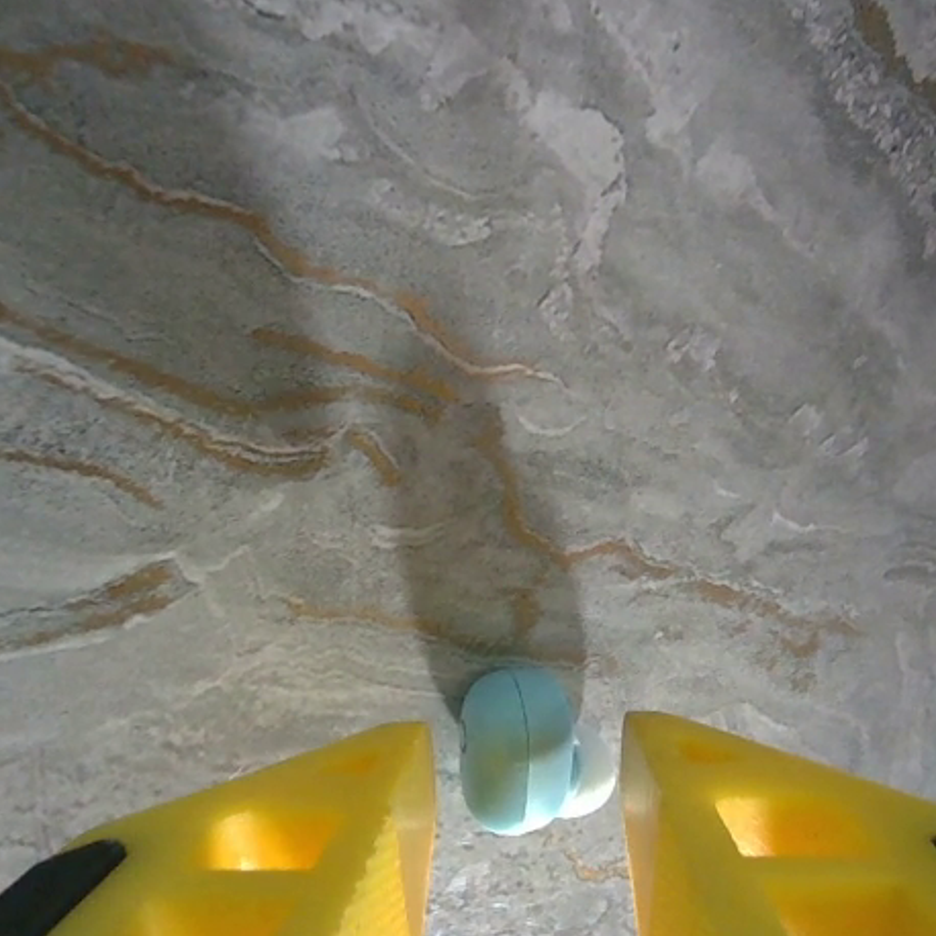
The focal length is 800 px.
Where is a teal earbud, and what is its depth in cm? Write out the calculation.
Location: (522, 751)
Edges: (506, 667), (552, 820)
Size in the image = sqrt((552 - 506)**2 + (820 - 667)**2) = 160 px
True size ~ 1.9 cm
Depth = focal length * true size / size in the image = 800 * 1.9 / 160 = 9.5 cm
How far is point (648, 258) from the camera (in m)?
0.094
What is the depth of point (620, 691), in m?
0.117
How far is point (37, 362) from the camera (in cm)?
7.5
